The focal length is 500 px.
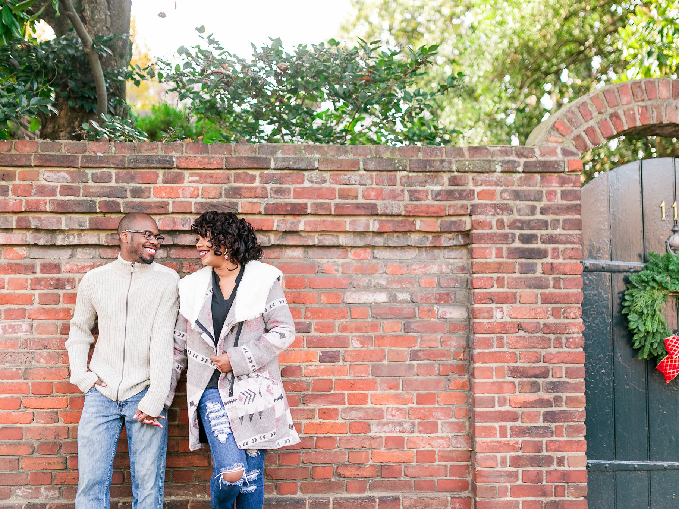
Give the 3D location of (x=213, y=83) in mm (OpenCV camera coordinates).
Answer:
(-1033, -1405, 4169)

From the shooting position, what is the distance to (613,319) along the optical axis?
3.23m

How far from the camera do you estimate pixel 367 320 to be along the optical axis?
3092mm

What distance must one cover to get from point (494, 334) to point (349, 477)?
123 cm

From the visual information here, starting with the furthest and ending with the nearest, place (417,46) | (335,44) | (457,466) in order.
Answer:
(417,46) → (335,44) → (457,466)

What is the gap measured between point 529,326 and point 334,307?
118 cm

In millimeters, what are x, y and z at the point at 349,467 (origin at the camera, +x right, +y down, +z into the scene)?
(62, 1289, 3037)

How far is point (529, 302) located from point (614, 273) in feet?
2.37

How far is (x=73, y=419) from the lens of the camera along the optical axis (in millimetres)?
3016

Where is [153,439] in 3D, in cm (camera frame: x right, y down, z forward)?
(-98, 98, 270)

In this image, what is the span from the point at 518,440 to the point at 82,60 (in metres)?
4.59

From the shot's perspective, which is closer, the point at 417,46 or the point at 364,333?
the point at 364,333

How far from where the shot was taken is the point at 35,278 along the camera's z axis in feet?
9.96

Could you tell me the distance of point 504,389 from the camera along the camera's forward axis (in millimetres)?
2958

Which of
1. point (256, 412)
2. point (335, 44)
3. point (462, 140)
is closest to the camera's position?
point (256, 412)

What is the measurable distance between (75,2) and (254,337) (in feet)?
12.9

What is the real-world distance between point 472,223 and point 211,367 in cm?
170

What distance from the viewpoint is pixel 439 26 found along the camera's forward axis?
1167 cm

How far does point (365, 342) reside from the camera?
3.08m

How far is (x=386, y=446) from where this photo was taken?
9.99 ft

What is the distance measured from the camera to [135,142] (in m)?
3.28

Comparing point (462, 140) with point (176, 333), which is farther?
point (462, 140)
